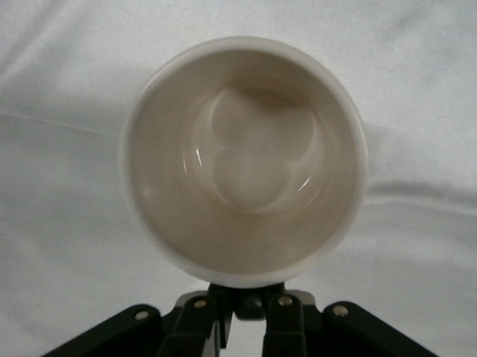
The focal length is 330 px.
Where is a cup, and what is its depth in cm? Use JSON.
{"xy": [245, 154], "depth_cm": 19.7}
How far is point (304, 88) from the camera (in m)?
0.20
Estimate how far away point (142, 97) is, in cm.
13.1
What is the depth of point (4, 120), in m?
0.24
